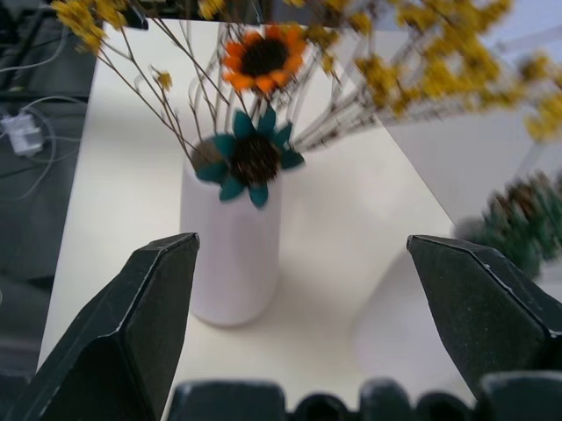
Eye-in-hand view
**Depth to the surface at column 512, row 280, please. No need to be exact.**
7 centimetres

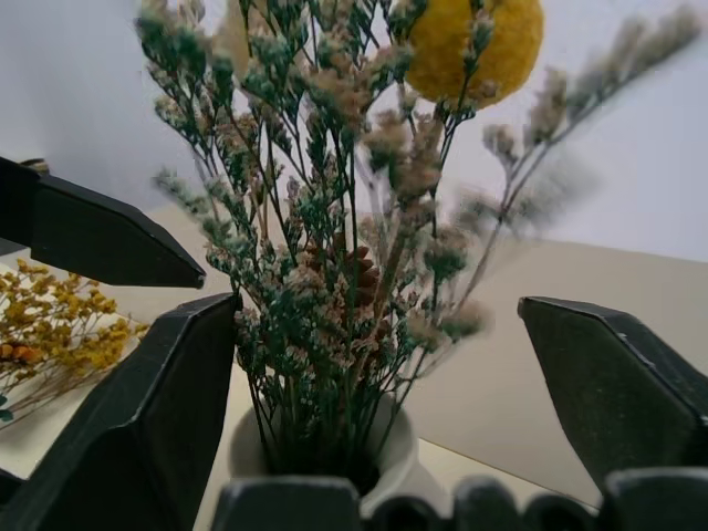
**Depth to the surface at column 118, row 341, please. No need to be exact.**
36 centimetres

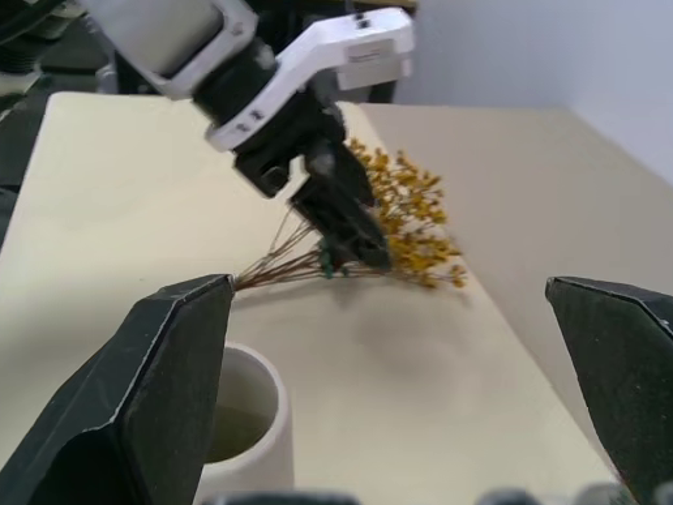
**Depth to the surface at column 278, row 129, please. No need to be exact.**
28 centimetres

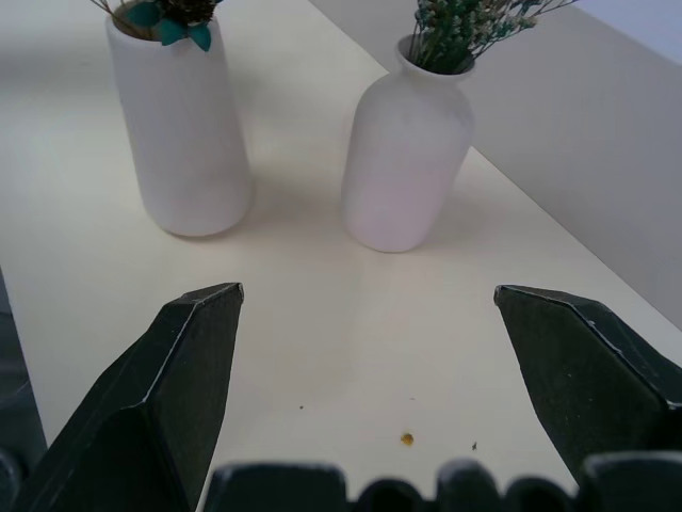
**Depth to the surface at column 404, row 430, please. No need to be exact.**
25 centimetres

